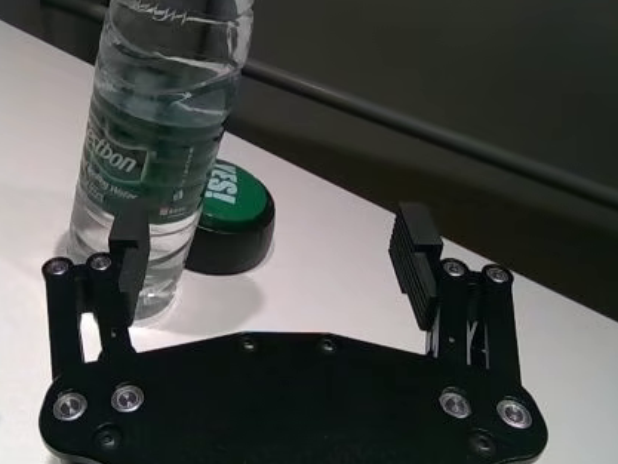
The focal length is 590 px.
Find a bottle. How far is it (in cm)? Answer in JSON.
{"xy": [178, 21], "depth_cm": 22.1}
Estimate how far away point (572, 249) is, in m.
0.94
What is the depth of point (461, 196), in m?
0.96
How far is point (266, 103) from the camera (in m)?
0.99
